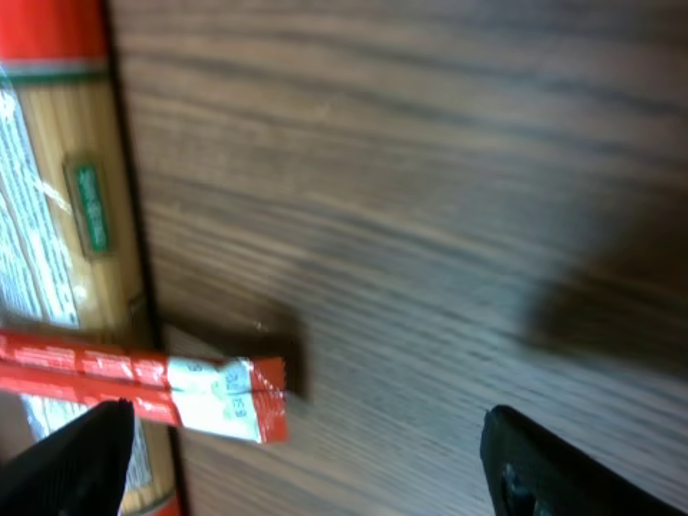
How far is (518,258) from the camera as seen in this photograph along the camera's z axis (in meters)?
0.103

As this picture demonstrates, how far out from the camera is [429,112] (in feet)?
0.323

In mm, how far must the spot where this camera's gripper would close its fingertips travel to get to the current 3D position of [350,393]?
49

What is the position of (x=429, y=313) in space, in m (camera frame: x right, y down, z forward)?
(0.021, 0.014, 0.118)

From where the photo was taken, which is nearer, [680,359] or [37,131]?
[680,359]

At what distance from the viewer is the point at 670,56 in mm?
78

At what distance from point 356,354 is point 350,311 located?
1.4 centimetres

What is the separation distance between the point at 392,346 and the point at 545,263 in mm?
46

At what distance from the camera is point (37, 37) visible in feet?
0.361

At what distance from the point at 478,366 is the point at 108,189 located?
11.6cm

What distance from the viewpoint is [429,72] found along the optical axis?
9.5 centimetres

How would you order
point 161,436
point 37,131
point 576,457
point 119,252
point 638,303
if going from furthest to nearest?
point 161,436 → point 119,252 → point 37,131 → point 638,303 → point 576,457

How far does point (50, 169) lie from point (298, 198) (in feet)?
0.231

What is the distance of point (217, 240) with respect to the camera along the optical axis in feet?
0.465

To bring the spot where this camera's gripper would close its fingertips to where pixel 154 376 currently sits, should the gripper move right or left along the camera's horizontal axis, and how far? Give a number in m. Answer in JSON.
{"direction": "left", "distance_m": 0.050}

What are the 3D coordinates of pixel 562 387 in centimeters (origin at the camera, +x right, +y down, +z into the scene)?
(5.0, 3.0, 11.0)

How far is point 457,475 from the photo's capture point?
136 mm

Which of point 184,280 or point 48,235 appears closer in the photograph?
point 48,235

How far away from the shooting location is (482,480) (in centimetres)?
13.2

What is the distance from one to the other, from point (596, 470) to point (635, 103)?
0.060 meters

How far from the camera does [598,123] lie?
3.40 inches

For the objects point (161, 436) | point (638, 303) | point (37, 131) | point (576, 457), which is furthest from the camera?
point (161, 436)

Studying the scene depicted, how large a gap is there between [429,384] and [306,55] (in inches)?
3.51

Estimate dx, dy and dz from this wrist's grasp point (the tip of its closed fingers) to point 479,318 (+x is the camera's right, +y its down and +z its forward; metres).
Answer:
(0.039, -0.020, 0.018)

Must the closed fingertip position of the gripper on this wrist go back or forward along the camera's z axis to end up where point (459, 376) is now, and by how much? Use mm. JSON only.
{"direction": "forward", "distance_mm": 27}

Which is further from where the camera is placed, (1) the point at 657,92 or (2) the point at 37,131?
(2) the point at 37,131

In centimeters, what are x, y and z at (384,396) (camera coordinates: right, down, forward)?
(1.2, 4.0, 13.6)
